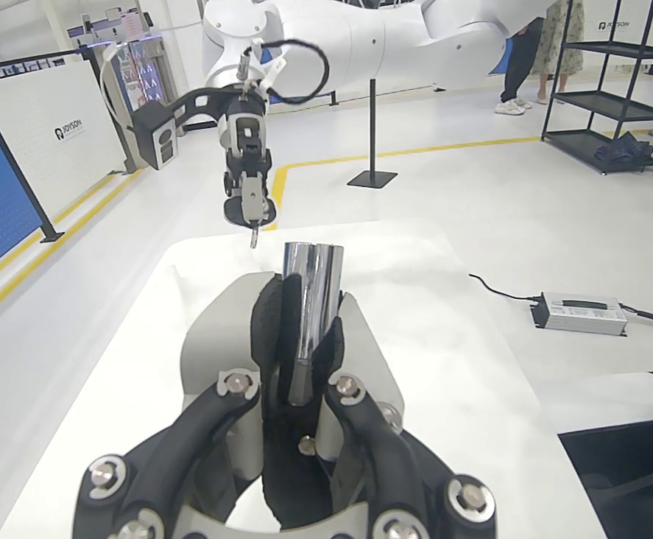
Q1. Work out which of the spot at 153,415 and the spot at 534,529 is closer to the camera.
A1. The spot at 534,529 is closer.

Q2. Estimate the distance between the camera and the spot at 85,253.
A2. 2.18 metres.

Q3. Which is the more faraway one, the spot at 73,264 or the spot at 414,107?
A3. That would be the spot at 414,107.

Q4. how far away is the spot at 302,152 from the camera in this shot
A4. Its depth is about 3.49 metres.

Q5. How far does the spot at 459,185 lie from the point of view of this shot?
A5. Estimated at 2.54 metres.

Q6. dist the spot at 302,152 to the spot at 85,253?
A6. It comes to 2.15 metres.

